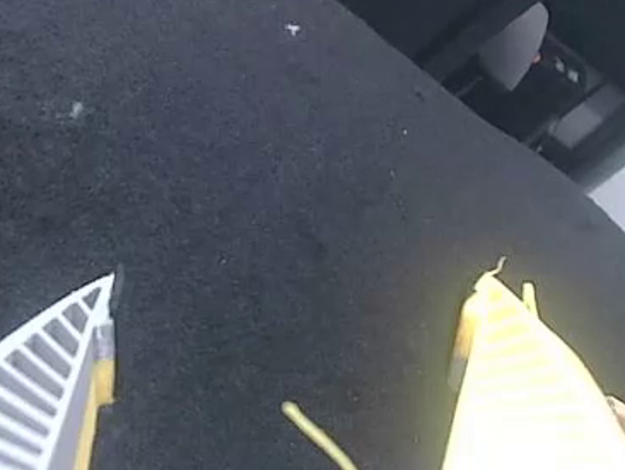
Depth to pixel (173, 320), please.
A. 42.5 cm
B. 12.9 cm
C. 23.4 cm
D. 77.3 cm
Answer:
C
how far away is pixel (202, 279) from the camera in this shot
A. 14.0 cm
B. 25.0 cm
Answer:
B
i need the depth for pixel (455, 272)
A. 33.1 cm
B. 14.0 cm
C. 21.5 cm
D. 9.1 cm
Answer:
A
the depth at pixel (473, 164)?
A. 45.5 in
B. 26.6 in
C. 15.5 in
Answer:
C
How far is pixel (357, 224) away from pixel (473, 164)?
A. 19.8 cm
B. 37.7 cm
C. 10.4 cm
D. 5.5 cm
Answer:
C
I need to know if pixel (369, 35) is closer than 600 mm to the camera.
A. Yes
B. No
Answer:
A
